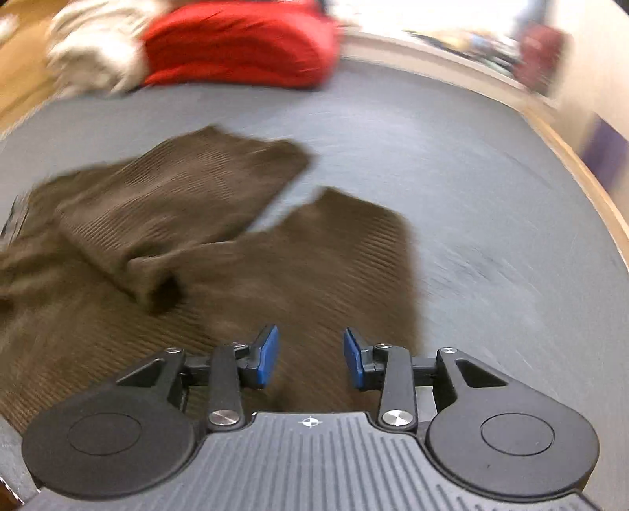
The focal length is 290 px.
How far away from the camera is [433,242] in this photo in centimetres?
37.2

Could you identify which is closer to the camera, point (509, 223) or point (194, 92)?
point (509, 223)

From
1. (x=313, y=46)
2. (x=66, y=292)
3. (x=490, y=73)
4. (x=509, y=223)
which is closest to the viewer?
(x=66, y=292)

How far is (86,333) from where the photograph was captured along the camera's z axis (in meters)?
0.24

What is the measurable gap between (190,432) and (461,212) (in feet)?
1.52

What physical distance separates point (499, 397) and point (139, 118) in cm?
83.2

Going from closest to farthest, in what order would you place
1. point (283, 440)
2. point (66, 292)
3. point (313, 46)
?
point (283, 440)
point (66, 292)
point (313, 46)

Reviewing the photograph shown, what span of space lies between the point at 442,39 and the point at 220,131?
3.864 ft

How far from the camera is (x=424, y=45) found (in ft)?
2.99

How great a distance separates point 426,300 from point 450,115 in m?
0.66

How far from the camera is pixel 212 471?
0.04 metres

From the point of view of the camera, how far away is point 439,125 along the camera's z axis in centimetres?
62.7

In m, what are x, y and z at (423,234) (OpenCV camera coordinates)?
(0.147, -0.041, 0.379)

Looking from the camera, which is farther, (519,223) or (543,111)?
(543,111)

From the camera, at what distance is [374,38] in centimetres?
92.7

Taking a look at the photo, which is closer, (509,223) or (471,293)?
(471,293)

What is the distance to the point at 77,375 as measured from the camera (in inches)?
8.23

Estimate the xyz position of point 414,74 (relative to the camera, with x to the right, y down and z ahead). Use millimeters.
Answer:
(399, -768, 958)

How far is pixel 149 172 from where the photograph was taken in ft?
1.22

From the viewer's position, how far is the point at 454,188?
458 millimetres

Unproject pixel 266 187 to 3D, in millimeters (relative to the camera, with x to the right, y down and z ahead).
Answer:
(-69, -110, 401)

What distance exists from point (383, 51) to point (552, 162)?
812 mm

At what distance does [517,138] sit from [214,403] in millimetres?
986
